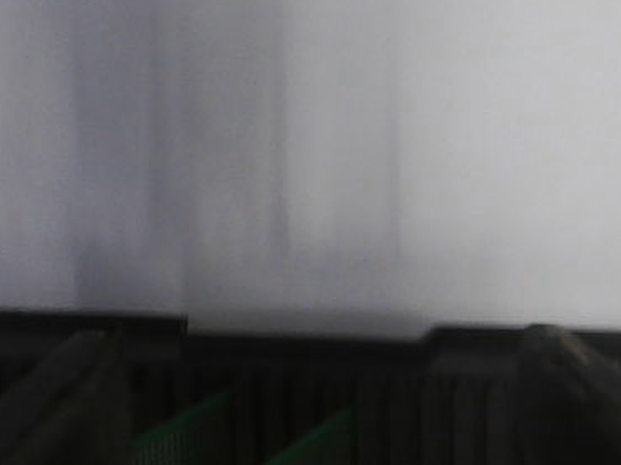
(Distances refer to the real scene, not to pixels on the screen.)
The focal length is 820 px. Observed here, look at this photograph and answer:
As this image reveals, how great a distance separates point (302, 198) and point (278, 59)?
48 millimetres

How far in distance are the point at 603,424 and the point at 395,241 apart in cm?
18.3

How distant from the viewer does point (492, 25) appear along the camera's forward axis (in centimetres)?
26.2

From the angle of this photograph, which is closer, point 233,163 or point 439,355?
point 439,355

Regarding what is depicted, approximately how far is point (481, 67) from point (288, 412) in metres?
0.125

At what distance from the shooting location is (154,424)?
25.9 centimetres

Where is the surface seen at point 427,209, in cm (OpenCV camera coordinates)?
(3.9, -0.8, 27.1)

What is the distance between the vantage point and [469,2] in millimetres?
262

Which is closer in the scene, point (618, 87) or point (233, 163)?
point (618, 87)

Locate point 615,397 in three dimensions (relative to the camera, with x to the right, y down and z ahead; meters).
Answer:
(0.034, 0.019, 0.094)

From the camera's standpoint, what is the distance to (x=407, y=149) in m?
0.270

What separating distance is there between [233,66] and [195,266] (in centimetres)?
7.1

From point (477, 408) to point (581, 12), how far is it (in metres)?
0.127

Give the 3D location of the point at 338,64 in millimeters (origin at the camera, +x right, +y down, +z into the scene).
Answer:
(10, -56, 272)

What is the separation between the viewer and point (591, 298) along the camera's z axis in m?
0.263

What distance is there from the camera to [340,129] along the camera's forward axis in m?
0.274

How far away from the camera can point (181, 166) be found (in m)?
0.285

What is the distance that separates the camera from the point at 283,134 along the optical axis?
27.8 cm

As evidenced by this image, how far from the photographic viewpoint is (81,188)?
29.3 cm

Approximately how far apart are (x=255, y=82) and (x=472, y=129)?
75 millimetres

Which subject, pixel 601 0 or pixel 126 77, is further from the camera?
pixel 126 77
